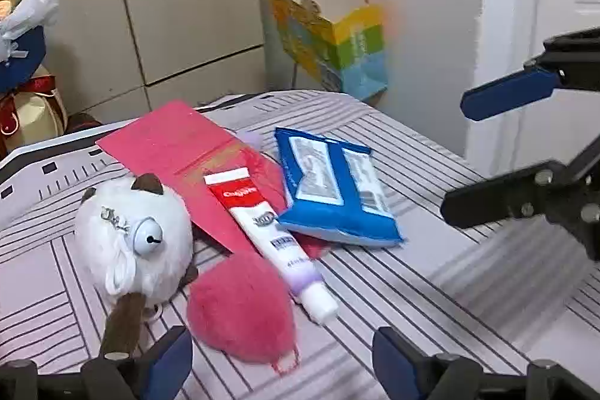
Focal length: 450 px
Could you work out how the pink fluffy pouch at (241, 314) must move to reach the gift bag at (328, 36), in terms of the camera's left/right, up/down and forward/back? A rough figure will do.
10 cm right, then 37 cm up, then 48 cm forward.
How must the white plush toy at (137, 239) translate in the camera frame (left/right, up/down, forward/back) to arrive where the pink fluffy pouch at (241, 314) is? A rough figure will do.
6 cm right, then 4 cm down, then 1 cm back.
is the pink-red envelope at (184, 150) left or right of the blue wipes pack at (334, 188) in this picture?
Left.
Is the white plush toy at (137, 239) on the right-hand or left-hand side of the toothpaste tube at (274, 245) in this picture?
Left.
Do you think the pink fluffy pouch at (241, 314) is too wide for the gripper fingers if they open to 3 cm?
Yes.
vertically in the picture, does the gift bag at (328, 36) go down or up to reach the pink-red envelope at (184, 150)?
Down.
Quick one: in the image, is the blue wipes pack at (334, 188) down or up from the gift bag at (328, 36)?
Down.
Can you tell whether the gift bag at (328, 36) is farther from the camera or closer to it than the pink-red envelope at (184, 150)?
Farther.
